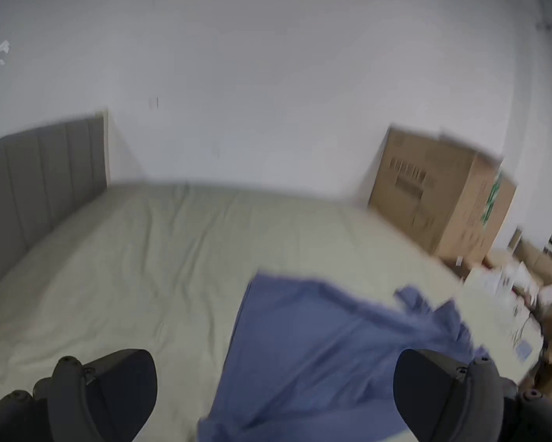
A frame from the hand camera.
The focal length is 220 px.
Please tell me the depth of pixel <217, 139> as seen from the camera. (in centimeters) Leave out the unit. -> 103.3
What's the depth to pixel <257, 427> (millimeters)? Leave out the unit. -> 209
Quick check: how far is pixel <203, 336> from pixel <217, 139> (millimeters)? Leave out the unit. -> 934
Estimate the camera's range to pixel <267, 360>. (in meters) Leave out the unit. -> 0.314
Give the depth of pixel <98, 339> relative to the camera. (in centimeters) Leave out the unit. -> 26.7
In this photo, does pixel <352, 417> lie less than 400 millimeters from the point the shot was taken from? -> yes
